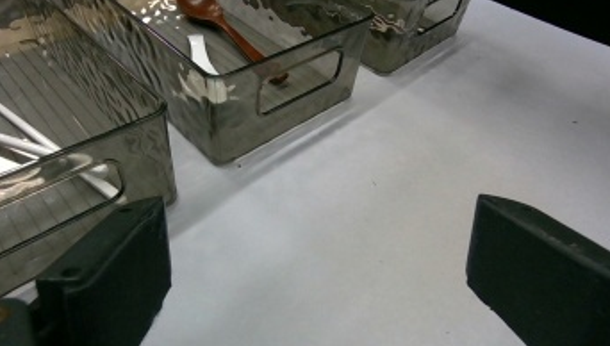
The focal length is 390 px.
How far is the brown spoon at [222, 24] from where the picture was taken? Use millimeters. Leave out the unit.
392
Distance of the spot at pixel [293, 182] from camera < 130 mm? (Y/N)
N
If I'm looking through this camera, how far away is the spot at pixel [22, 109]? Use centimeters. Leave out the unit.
29.3
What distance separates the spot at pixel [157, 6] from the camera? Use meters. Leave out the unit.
0.427
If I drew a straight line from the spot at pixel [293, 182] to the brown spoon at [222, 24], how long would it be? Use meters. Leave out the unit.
0.209
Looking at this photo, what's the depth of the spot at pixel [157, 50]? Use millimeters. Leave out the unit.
260
